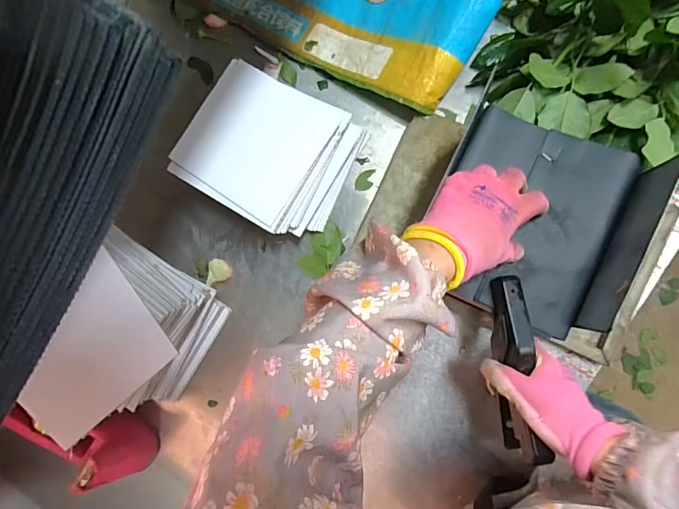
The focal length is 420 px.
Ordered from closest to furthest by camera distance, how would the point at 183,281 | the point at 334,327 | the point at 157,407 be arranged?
the point at 334,327, the point at 183,281, the point at 157,407

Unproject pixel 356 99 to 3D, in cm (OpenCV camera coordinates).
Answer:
(2.4, -22.0, 59.4)

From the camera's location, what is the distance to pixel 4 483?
24.18 inches

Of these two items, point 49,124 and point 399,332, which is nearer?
point 49,124

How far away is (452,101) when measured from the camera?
0.581 m

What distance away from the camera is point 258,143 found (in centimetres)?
56.4

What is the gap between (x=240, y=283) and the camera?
0.605m

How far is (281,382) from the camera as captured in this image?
24.0 centimetres

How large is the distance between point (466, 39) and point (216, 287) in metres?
0.470

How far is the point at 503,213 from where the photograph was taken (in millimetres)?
374

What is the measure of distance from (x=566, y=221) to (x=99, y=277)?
47.9cm

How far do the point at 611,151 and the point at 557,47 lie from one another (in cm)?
16.0

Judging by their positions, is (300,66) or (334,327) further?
(300,66)

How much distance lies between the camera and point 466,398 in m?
0.536

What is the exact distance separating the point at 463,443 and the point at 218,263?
41.0 centimetres

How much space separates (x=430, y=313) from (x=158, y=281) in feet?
1.104

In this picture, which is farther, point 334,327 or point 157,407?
point 157,407

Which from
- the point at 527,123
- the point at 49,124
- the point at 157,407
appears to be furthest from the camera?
the point at 157,407

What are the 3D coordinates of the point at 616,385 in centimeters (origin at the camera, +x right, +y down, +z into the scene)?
(77.2, 36.6, 117.0)

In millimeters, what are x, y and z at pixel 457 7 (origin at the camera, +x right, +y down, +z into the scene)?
(148, -310, 527)

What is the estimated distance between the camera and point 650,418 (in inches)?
45.53

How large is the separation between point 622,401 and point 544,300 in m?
1.001

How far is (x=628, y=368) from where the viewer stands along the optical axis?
117.6cm
